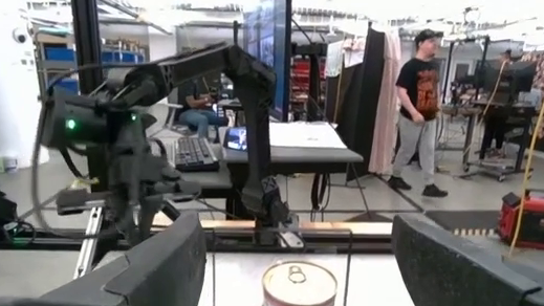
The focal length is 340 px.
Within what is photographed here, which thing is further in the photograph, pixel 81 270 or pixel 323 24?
pixel 323 24

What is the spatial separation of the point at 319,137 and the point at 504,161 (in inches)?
179.85

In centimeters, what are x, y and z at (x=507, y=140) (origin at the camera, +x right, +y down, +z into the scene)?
(325.8, -16.4, 468.4)

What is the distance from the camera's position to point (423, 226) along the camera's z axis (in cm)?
9.1

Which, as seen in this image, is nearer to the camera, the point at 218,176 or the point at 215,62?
the point at 215,62

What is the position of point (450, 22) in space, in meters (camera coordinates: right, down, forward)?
(2.533, -1.852, 4.896)

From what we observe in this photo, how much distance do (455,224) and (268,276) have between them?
3086mm

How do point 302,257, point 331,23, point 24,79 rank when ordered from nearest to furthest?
1. point 302,257
2. point 24,79
3. point 331,23

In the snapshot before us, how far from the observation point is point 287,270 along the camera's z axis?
1.319ft

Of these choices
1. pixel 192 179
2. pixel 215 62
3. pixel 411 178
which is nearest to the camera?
pixel 215 62

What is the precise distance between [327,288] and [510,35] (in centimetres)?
576.3

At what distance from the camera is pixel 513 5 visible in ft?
15.329

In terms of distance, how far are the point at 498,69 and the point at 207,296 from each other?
190.71 inches

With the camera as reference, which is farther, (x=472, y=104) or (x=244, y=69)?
(x=472, y=104)

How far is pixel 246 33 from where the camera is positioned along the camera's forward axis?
1.495 m

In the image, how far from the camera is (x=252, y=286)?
0.646m

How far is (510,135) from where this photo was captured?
4.611m

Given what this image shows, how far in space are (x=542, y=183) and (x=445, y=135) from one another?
1.458 meters

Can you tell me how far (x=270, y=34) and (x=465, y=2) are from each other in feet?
16.036

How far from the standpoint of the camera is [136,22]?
15.513 feet

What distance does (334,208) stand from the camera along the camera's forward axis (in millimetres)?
3267

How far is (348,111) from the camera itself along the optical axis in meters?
3.745

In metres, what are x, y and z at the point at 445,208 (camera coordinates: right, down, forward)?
(1.726, 0.548, 3.346)
